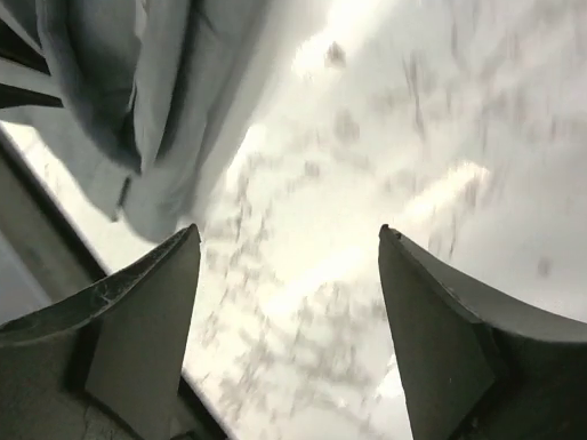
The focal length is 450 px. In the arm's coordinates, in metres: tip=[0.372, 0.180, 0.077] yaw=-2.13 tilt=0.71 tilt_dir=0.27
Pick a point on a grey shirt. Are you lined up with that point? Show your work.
Grey shirt: pixel (125, 40)
Where the gripper would land if it went straight down: (369, 173)
Error right in the image ≈ -0.136 m
Error up in the image ≈ 0.052 m
Image right, in the arm's axes = (cos(yaw), sin(yaw)) = (cos(-2.13), sin(-2.13)) = (-0.531, -0.848)
Image up, in the arm's axes = (-sin(yaw), cos(yaw)) = (0.848, -0.531)
Move = error right · image right + error up · image up = -0.136 · (-0.531, -0.848) + 0.052 · (0.848, -0.531) = (0.116, 0.088) m
Target = tip + move = (0.372, 0.180) + (0.116, 0.088) = (0.488, 0.268) m
Distance to move = √(0.116² + 0.088²) = 0.146 m
Lined up (within 0.02 m)? 0.146 ≥ 0.02, so no
